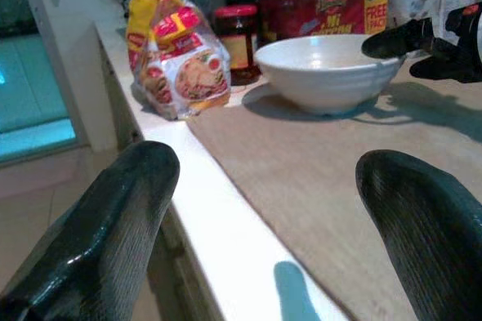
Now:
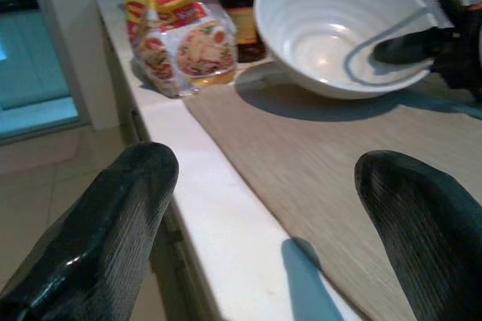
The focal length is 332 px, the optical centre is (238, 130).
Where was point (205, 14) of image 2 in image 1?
[201, 43]
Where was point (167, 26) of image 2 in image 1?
[166, 55]
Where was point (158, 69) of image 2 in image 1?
[158, 94]
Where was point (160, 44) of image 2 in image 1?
[160, 72]
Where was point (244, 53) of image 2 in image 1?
[237, 77]
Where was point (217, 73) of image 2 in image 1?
[213, 96]
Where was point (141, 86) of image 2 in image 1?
[142, 109]
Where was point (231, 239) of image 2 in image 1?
[228, 246]
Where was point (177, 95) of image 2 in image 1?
[176, 118]
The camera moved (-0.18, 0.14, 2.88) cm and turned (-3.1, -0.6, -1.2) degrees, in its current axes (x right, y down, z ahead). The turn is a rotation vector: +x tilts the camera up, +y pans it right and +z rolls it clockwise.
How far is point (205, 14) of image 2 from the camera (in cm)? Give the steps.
Same point in image 1: (201, 43)
Lens distortion: small
With the camera's turn undone = (201, 43) rotated by (3.1, 0.6, 1.2) degrees = (206, 23)
Disparity in y = 23 − 14 = 9 px, too small to triangulate
Depth ≈ 36.4 cm
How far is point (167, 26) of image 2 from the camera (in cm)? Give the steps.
Same point in image 1: (166, 55)
Lens distortion: small
With the camera's turn undone = (166, 55) rotated by (3.1, 0.6, 1.2) degrees = (170, 35)
Disparity in y = 35 − 26 = 9 px, too small to triangulate
Depth ≈ 33.8 cm
